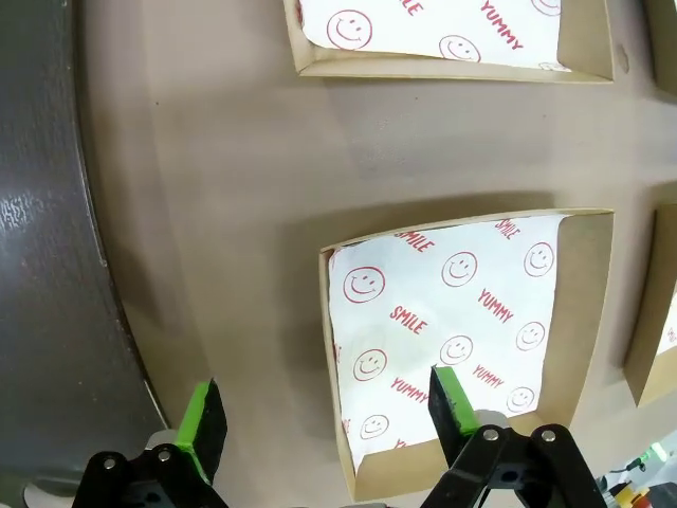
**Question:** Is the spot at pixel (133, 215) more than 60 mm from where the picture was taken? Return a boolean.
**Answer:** true

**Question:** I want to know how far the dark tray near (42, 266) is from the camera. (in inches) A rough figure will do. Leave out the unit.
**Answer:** 6

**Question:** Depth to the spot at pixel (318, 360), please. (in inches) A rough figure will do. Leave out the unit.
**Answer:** 7

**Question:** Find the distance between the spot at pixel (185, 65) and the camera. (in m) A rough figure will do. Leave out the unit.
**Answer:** 0.13

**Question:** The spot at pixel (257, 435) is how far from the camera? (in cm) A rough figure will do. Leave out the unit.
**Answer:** 19

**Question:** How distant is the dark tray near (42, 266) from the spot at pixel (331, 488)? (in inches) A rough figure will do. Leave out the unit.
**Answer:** 8

